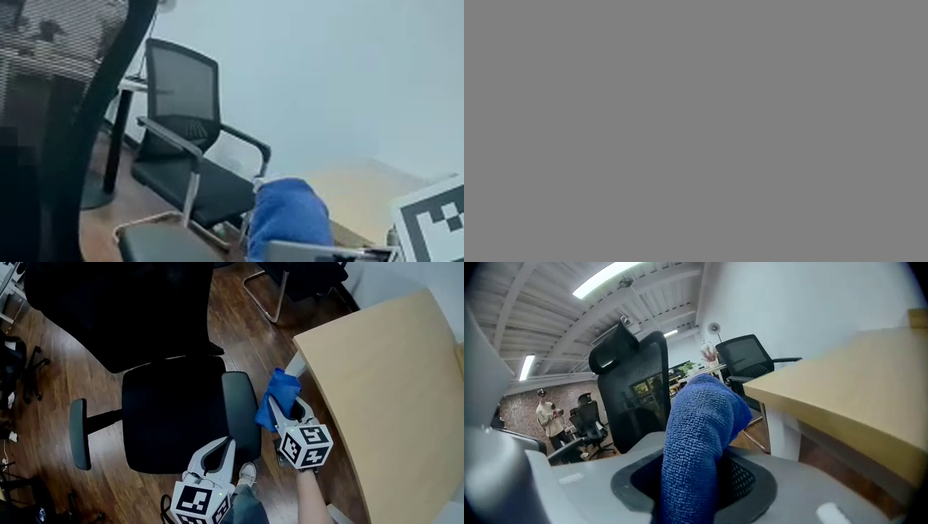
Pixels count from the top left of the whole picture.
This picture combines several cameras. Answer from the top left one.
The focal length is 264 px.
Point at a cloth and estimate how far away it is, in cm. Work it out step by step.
Location: (287, 213)
Endpoints: (250, 226), (329, 226)
Apparent span = 329 - 250 = 79 px
True span ~ 7.7 cm
Distance = focal length * true span / apparent span = 264 * 7.7 / 79 = 25.7 cm
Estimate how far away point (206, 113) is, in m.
1.35
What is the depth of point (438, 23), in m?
1.03
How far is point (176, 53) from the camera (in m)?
1.20
